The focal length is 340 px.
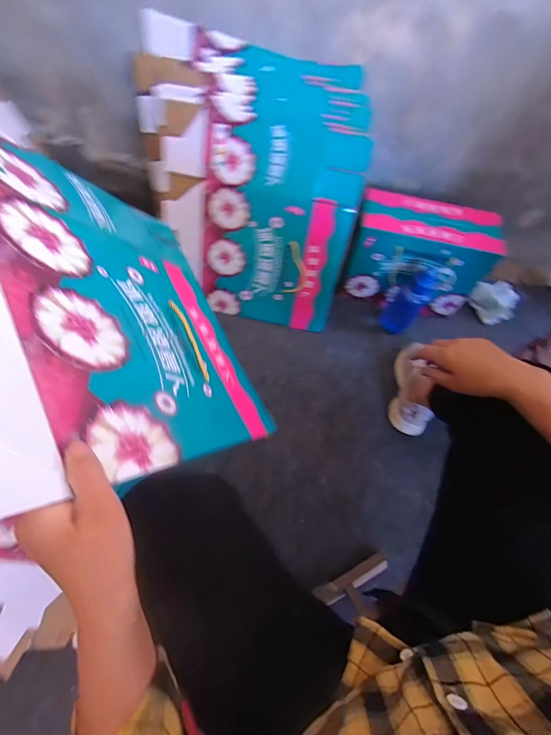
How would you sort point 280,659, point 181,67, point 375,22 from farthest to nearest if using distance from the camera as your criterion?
point 181,67
point 375,22
point 280,659

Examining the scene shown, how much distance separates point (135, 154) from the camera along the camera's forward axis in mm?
941

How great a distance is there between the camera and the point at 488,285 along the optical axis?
3.339 ft

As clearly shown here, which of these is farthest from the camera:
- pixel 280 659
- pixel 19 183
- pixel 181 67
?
pixel 181 67

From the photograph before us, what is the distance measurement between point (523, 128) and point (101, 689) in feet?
4.031

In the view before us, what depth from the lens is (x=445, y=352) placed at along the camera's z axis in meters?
0.429

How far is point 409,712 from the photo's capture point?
244mm

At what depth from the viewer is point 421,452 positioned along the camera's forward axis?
79.4 centimetres

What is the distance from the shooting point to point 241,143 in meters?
0.737

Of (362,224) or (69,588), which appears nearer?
(69,588)

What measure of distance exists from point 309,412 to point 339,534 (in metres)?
0.278

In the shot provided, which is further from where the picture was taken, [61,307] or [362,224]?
[362,224]

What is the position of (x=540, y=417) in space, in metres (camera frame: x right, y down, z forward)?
(0.284, 0.054, 0.361)

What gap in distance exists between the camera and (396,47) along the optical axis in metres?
0.673

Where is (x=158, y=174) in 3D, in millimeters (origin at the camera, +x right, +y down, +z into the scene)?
(-284, -468, 815)

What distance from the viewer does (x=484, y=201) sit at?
104.3 cm

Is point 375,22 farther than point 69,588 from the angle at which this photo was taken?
Yes

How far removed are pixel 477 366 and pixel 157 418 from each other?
0.365 metres

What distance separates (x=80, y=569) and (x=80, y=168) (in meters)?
1.198

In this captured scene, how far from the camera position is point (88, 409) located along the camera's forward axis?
281mm

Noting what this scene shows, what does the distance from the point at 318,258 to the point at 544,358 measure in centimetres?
59.2

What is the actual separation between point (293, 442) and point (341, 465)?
4.82 inches

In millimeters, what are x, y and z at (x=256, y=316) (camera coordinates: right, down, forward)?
(-56, -146, 969)
